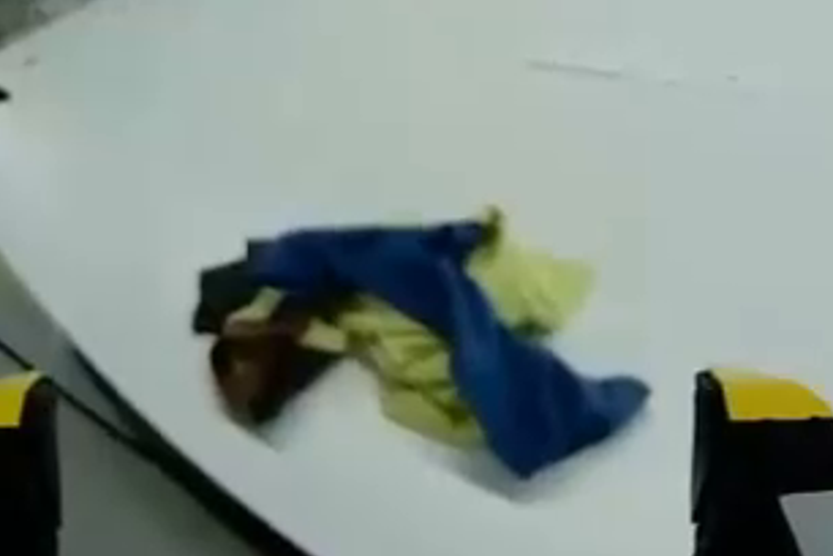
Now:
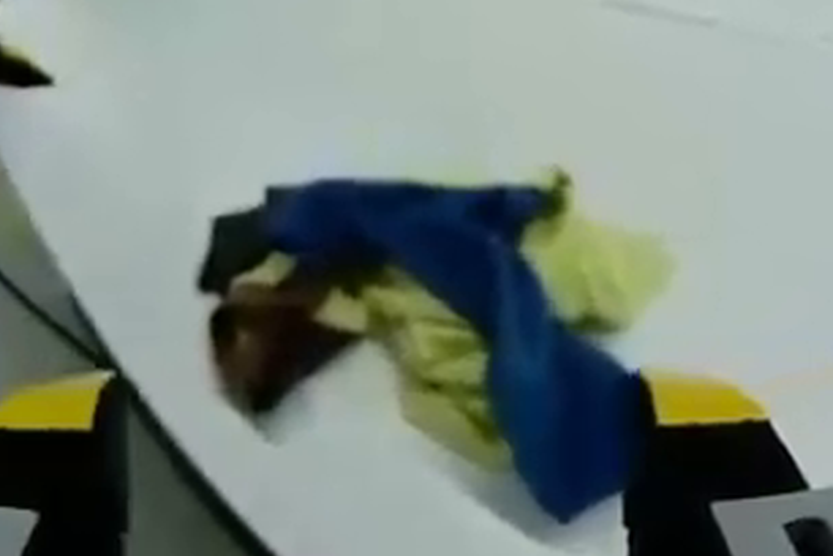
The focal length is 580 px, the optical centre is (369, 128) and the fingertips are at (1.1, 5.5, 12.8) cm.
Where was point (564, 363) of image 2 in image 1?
[513, 358]
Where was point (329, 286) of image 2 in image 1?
[310, 316]
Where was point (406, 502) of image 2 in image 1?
[396, 482]
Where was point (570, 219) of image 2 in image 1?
[505, 247]
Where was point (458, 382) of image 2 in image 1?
[428, 380]
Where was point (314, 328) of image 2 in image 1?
[301, 351]
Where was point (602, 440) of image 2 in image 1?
[552, 414]
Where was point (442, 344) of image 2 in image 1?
[411, 350]
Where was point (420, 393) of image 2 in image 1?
[397, 393]
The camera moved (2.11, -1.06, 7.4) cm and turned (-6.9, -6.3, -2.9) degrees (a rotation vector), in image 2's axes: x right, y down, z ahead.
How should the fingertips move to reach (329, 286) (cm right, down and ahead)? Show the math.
Same point in image 1: (310, 316)
Lens distortion: too large to triangulate
Depth ≈ 34.0 cm
Right of the camera ≈ -2.4 cm
Down from the camera ≈ 9.5 cm
Offset = (right, down, depth) − fingertips = (-2.4, 9.5, 34.0) − (1.1, 5.5, 12.8) = (-3.5, 4.0, 21.2) cm
Is that point where the fingertips would close? no
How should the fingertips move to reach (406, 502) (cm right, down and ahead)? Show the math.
Same point in image 1: (396, 482)
Lens distortion: significant, but it mostly cancels in the depth
Corrected for the turn = (396, 482) rotated by (6.9, 6.3, 2.9) degrees = (441, 397)
Shift in y = 397 − 502 = -105 px
Pixels from centre = 397 − 128 = 269 px
Depth = (focal length × move down − pixels from centre × move ahead) ÷ shift = (580 × (-1.06) − 269 × 7.4) ÷ (-105) = (-614.8 − 1990.6) ÷ (-105) = -2605.4 ÷ (-105) = 24.8 cm
Right of the camera ≈ 1.9 cm
Down from the camera ≈ 18.9 cm
Offset = (right, down, depth) − fingertips = (1.9, 18.9, 24.8) − (1.1, 5.5, 12.8) = (0.8, 13.4, 12.0) cm
Is that point where the fingertips would close? no
